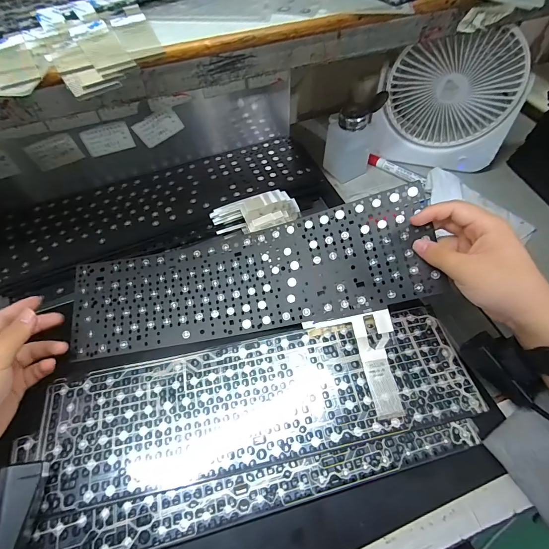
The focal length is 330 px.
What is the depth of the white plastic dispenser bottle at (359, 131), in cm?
49.1
